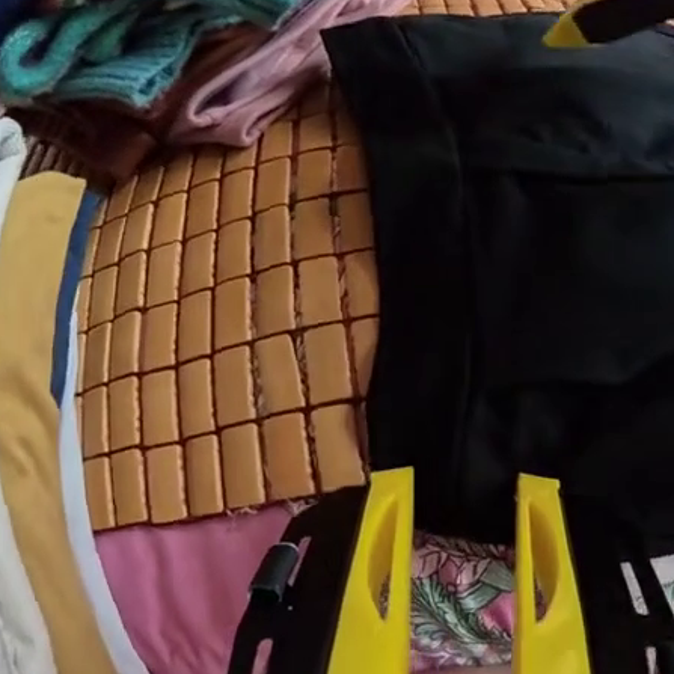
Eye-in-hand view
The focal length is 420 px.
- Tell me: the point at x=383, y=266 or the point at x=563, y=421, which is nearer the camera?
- The point at x=563, y=421.
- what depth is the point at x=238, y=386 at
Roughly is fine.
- 230 mm.
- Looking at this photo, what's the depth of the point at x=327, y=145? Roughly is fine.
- 285 mm.
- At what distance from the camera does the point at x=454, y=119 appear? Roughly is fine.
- 245 mm.
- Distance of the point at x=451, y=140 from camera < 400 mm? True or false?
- True.
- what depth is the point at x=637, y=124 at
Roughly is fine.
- 218 mm.
